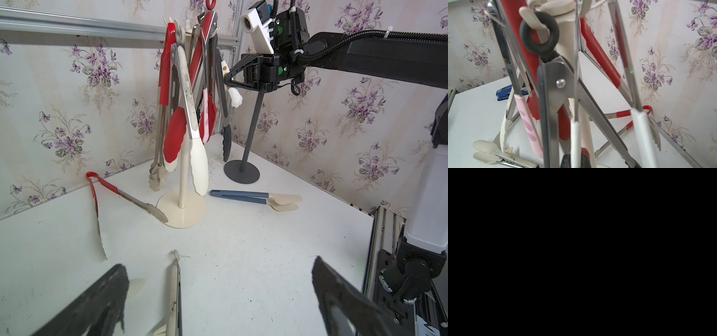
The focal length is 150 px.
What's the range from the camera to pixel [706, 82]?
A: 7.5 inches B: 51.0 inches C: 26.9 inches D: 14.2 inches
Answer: D
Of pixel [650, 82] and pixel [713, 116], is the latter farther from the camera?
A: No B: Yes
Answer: A
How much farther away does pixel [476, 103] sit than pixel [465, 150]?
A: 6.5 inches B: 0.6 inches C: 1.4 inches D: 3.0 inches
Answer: A
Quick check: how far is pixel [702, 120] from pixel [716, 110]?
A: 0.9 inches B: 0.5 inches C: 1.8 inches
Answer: C
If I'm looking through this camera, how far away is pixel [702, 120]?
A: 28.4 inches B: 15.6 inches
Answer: B
